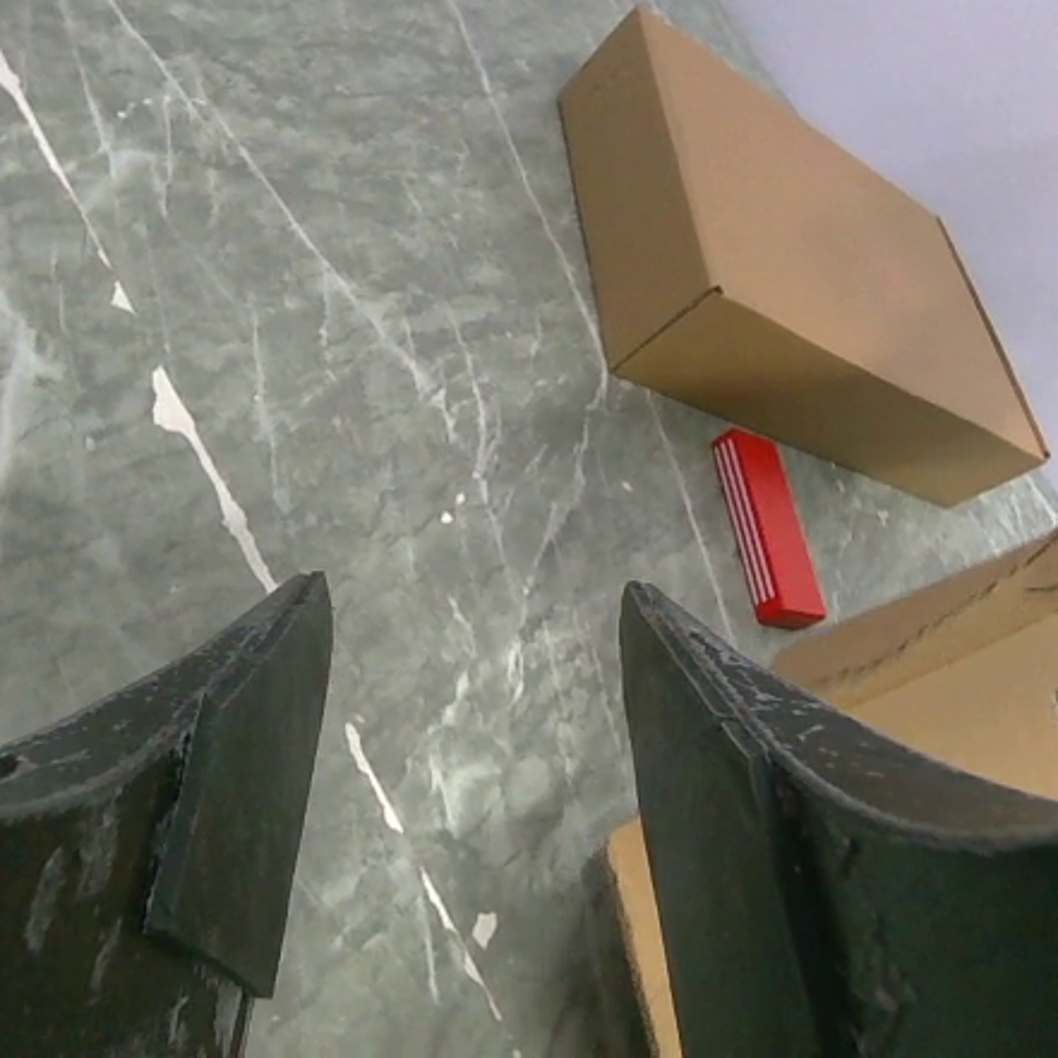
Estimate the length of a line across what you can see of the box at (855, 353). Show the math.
Physical size: about 29.5 cm
Edges: (567, 141), (1019, 474)
Apparent size = sqrt((1019 - 567)^2 + (474 - 141)^2) = 561 px
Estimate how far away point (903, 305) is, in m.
0.471
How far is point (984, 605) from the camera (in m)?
0.273
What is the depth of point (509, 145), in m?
0.437
